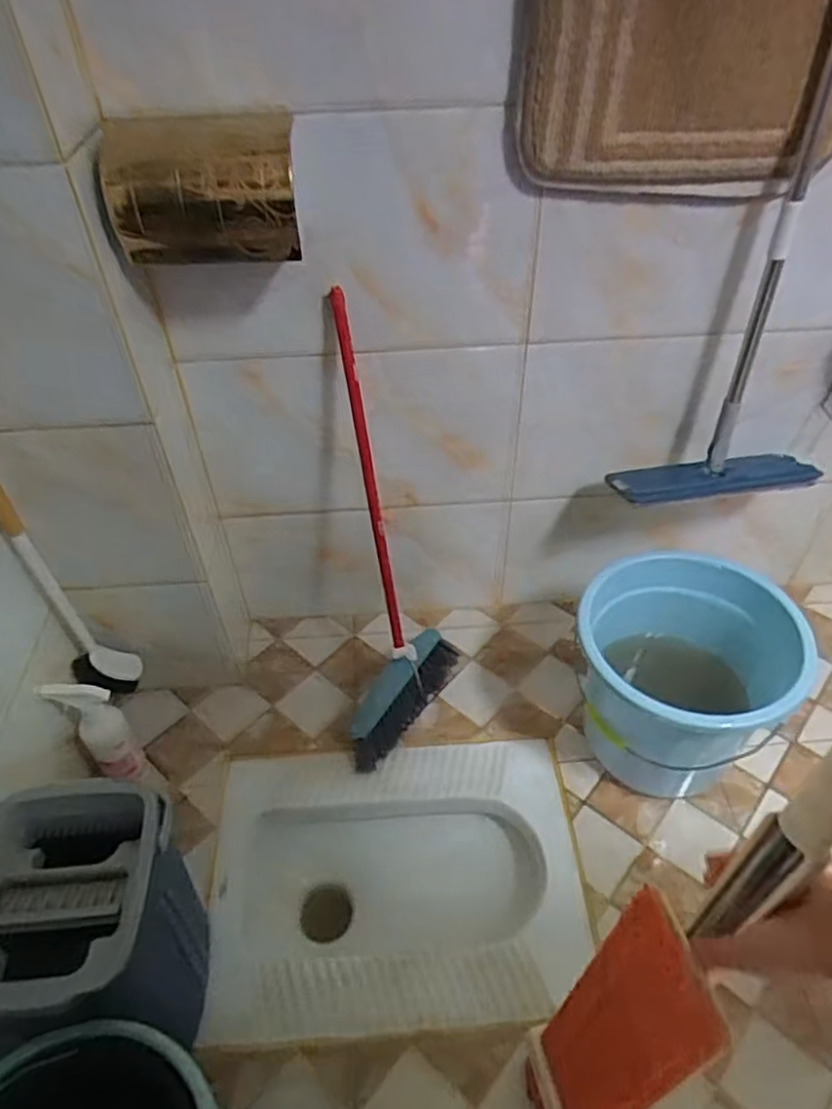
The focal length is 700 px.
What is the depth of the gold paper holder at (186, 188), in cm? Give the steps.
Edges: (97, 188), (293, 188)
True span ~ 22.9 cm
Span in pixels = 293 - 97 = 196 px
Distance from the camera = focal length * true span / span in pixels = 700 * 22.9 / 196 = 81.8 cm
